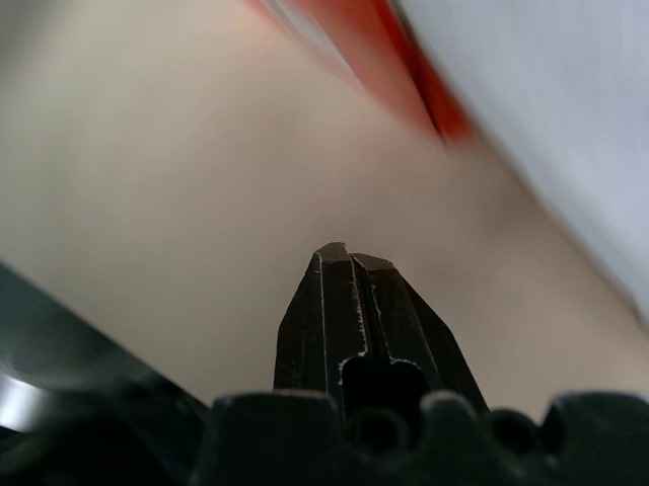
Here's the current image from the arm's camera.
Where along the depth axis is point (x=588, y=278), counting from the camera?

0.115 meters

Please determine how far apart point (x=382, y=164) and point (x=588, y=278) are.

0.072 meters

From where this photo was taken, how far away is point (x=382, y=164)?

0.141 meters

